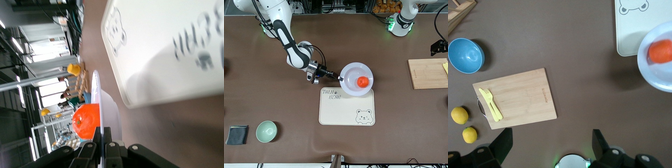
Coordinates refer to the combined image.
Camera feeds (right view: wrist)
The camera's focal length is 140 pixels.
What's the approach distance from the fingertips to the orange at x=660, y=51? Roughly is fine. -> about 0.27 m
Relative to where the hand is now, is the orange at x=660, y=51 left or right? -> right
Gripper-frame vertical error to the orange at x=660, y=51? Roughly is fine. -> 0.15 m up
